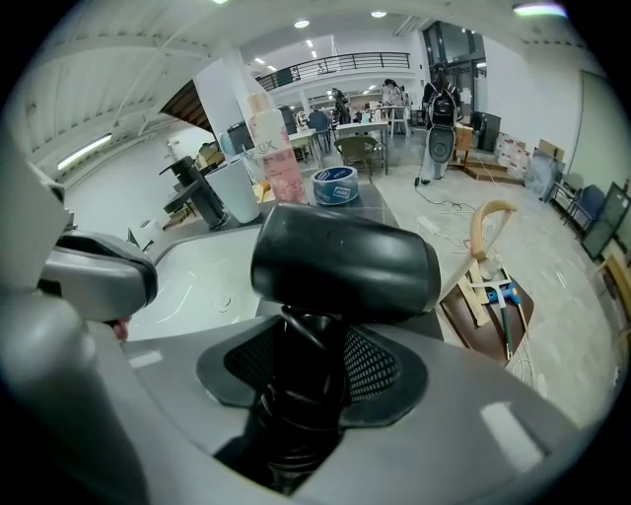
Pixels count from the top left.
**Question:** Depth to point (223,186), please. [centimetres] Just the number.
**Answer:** 23.9

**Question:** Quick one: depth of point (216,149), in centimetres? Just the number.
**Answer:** 268.0

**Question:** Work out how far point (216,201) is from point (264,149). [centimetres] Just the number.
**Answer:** 21.2

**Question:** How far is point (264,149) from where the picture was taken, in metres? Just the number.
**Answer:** 0.217

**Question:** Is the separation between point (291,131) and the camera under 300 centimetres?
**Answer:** yes

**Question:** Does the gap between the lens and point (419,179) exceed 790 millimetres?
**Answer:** yes

